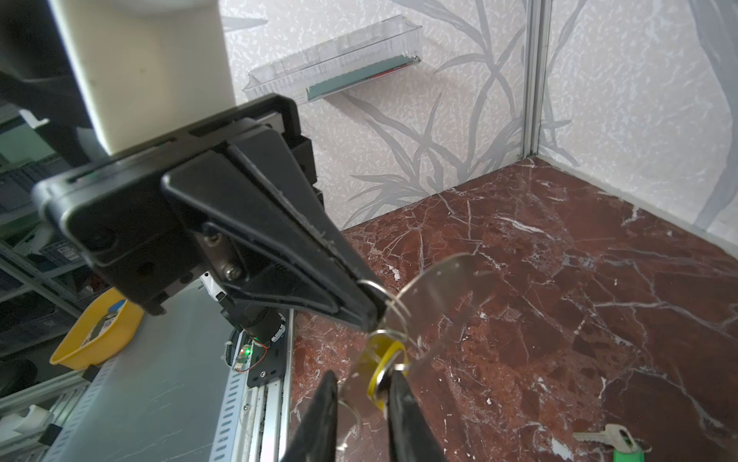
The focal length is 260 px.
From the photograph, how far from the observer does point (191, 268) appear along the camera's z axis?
117 mm

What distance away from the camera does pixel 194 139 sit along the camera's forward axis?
0.321ft

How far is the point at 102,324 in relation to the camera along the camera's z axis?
0.726 metres

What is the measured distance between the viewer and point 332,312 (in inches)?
3.60

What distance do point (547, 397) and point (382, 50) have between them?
593 millimetres

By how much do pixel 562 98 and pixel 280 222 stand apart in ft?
2.602

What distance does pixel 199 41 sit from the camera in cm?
9.0

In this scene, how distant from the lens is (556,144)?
2.229 feet

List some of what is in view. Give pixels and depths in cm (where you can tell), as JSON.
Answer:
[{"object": "marble floor", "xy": [560, 280], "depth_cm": 43.5}, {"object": "yellow-tagged key", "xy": [375, 347]}, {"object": "green-tagged key", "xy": [623, 449]}, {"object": "keyring", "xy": [442, 291]}]

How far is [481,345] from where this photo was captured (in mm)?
398

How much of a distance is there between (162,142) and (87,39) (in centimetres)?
3.5

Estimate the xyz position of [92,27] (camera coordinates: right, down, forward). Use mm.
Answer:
(-68, -49, 67)

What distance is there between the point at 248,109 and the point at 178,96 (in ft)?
0.097

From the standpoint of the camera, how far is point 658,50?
42.5cm

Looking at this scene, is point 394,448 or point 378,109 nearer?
point 394,448

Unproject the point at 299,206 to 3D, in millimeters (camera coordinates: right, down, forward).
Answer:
(-21, -8, 90)

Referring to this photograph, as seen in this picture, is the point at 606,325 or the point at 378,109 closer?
the point at 606,325

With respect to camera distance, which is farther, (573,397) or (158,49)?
(573,397)
